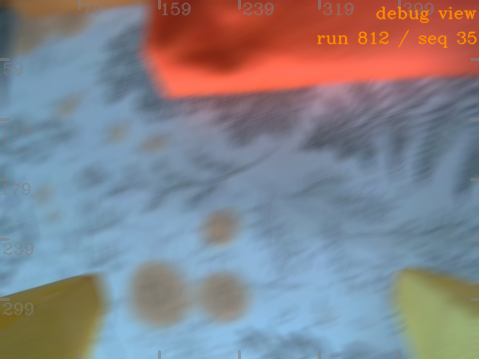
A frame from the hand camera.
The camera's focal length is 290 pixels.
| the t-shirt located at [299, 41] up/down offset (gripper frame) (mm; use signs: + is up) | +71 |
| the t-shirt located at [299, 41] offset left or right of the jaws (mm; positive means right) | +25 |
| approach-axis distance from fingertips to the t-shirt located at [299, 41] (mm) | 81 |
